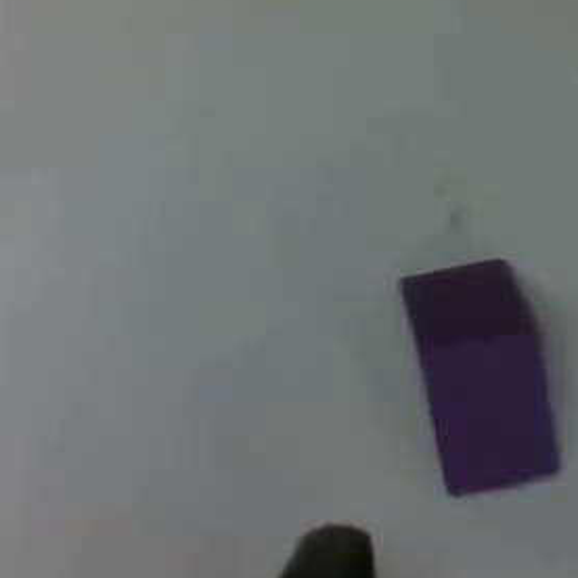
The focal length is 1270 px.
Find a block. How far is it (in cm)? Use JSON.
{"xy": [472, 323], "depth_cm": 32.1}
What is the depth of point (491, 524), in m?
0.32
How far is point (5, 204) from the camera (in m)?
0.35
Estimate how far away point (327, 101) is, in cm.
35.9
